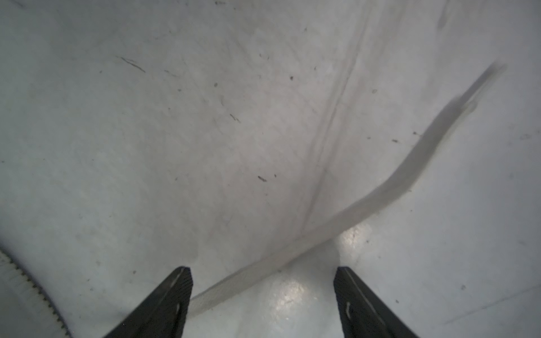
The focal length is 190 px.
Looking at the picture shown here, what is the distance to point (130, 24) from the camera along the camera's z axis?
96 mm

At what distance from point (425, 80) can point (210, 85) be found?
0.329ft

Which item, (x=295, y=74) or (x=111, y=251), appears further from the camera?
(x=111, y=251)

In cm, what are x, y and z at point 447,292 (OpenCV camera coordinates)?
(9.2, 5.7, 9.4)

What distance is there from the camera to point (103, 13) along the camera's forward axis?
9.7cm

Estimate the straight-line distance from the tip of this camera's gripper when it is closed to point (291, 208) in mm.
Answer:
35

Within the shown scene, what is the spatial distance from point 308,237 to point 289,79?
0.075 metres

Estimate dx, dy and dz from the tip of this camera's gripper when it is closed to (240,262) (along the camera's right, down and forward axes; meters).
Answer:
(-0.013, -0.003, 0.009)

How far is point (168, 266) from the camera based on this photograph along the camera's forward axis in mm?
109

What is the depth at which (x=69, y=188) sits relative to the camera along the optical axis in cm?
11.0

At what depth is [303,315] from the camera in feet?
0.342

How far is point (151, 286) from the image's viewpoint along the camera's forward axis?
0.112 metres

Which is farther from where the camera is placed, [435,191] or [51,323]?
[51,323]

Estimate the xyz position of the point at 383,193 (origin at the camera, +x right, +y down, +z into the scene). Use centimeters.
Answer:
(5.9, 1.1, 9.2)

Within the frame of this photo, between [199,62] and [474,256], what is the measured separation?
160 millimetres

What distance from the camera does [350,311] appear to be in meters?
0.081

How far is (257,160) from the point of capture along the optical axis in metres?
0.097

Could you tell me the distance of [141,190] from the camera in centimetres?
10.6

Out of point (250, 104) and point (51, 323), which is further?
point (51, 323)

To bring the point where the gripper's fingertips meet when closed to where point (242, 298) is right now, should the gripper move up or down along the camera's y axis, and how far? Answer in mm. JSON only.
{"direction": "down", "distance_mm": 18}

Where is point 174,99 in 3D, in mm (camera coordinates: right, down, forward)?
(-46, -34, 98)

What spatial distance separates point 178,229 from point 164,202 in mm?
16

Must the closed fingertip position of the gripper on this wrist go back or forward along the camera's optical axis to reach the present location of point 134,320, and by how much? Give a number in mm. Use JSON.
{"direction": "back", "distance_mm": 33}

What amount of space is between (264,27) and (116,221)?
12.6 centimetres
